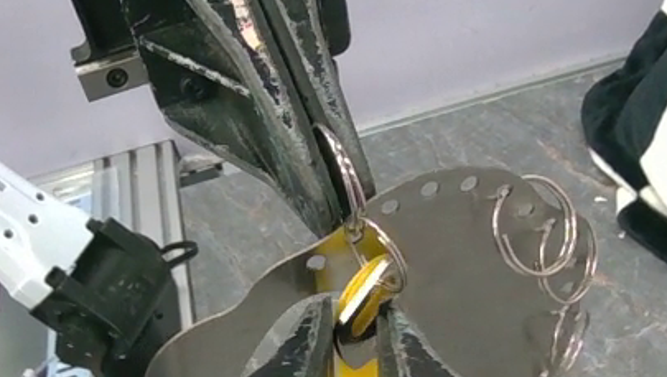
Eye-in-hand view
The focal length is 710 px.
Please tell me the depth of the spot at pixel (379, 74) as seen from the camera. Approx. 825 millimeters
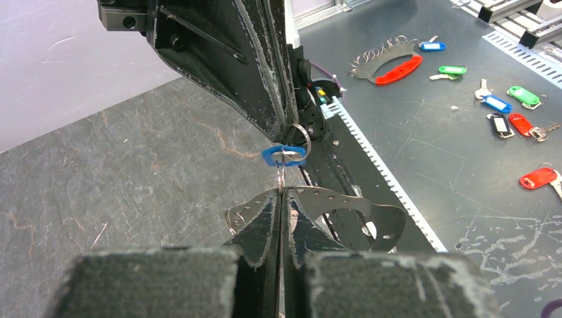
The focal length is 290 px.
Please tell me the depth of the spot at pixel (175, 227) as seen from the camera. Approx. 494 millimeters
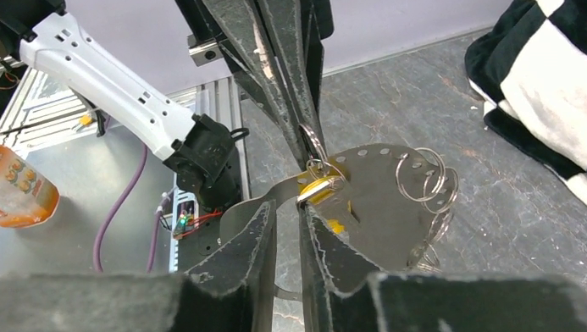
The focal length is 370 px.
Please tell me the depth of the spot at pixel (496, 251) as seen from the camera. Approx. 442 millimeters
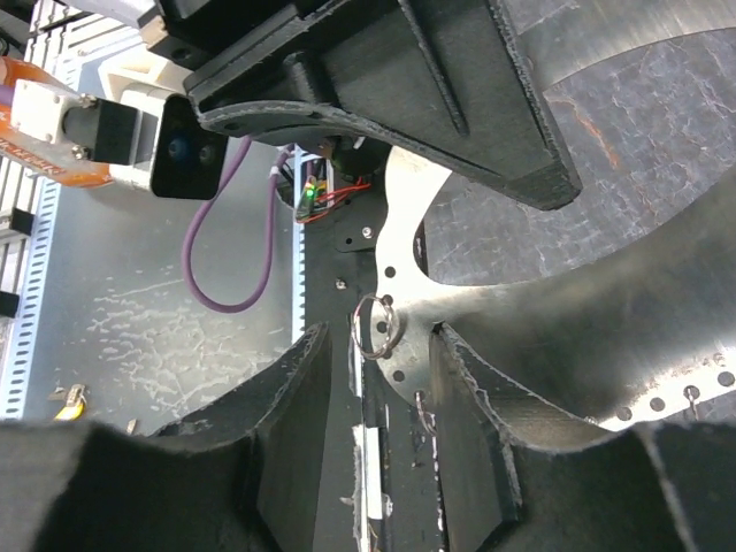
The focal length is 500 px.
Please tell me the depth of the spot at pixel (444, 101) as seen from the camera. Approx. 148 millimeters
